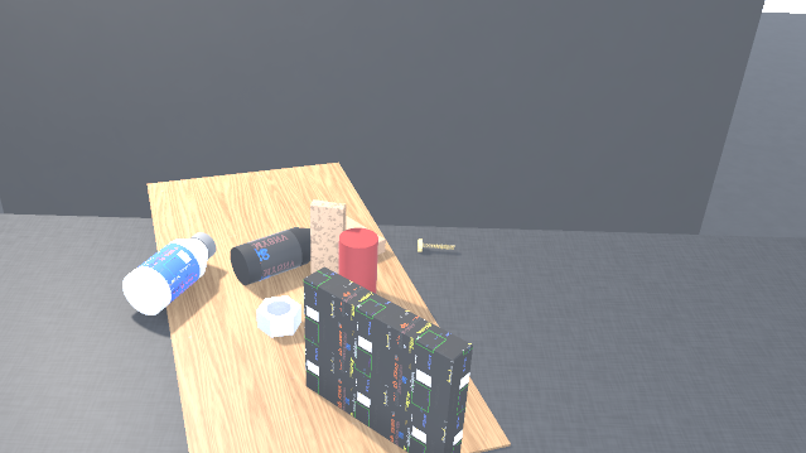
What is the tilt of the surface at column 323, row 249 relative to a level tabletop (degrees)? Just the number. 90
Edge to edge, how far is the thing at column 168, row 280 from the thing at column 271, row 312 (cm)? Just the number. 8.4
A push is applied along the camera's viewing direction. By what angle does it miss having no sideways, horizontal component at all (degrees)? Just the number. 60
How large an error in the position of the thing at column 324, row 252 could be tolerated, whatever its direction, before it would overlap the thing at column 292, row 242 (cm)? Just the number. 0.7
